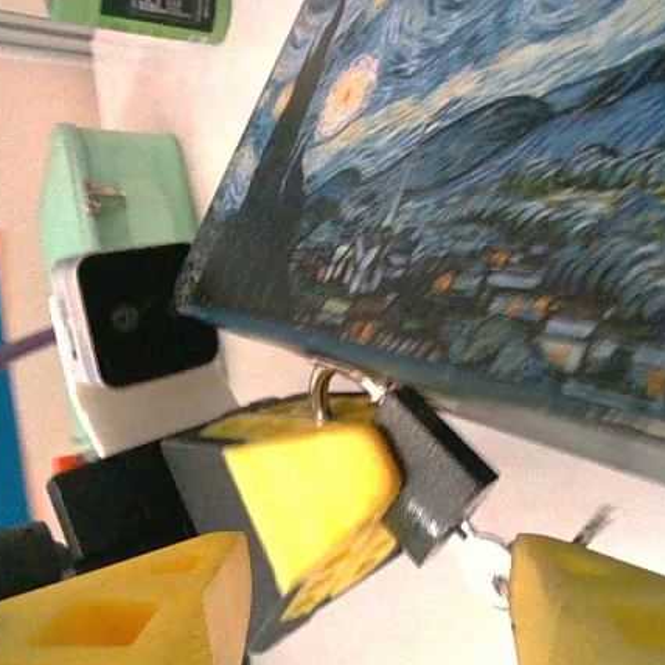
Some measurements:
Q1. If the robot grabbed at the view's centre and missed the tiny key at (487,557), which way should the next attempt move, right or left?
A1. Right.

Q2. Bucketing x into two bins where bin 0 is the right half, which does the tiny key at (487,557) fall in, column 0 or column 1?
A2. Column 0.

